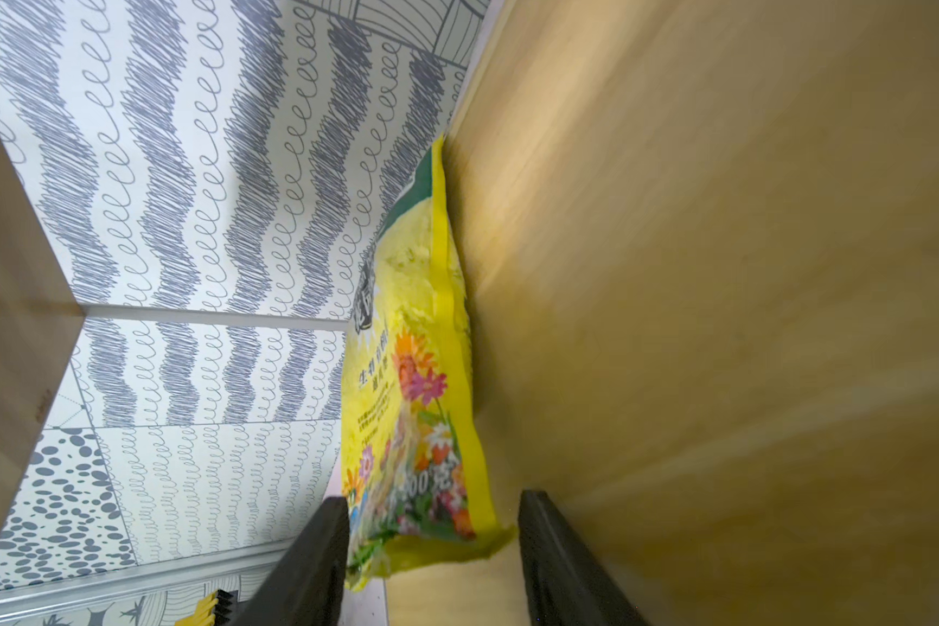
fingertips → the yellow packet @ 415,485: 14 millimeters.
